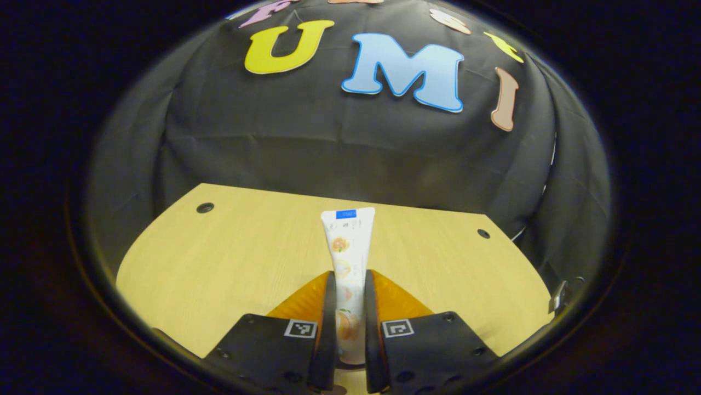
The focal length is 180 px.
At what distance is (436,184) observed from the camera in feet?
1.799

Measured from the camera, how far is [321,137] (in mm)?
498

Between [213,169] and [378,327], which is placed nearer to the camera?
[378,327]

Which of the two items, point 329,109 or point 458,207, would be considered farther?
point 458,207

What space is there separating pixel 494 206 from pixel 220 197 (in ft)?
3.424

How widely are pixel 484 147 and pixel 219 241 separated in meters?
0.845

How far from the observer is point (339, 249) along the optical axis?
0.405ft

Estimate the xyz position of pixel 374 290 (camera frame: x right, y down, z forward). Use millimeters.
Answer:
(17, 72, 106)

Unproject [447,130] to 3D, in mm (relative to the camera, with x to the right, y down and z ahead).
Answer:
(314, -256, 459)

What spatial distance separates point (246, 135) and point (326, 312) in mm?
630

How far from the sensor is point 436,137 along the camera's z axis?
47.6cm

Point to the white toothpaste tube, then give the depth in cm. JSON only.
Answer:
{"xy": [347, 258], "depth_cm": 12.1}

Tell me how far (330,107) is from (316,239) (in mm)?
425

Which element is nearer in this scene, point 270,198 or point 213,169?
point 270,198

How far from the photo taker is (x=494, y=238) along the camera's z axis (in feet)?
1.440

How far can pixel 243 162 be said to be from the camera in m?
0.528

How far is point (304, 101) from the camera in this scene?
0.447m

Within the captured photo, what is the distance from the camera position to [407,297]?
0.308 ft
